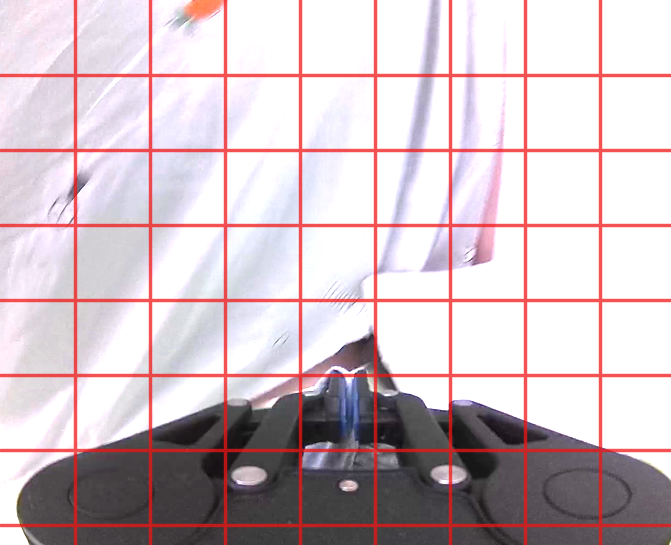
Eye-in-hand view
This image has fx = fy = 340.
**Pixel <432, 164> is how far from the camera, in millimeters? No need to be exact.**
388 millimeters

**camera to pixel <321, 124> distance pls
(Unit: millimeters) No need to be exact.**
314 millimeters

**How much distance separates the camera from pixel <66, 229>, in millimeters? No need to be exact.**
238 millimeters

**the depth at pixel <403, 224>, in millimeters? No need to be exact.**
421 millimeters

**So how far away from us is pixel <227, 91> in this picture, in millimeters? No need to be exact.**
258 millimeters

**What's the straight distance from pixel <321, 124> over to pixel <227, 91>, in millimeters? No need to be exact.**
99 millimeters

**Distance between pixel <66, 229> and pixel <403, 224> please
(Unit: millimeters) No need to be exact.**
380 millimeters

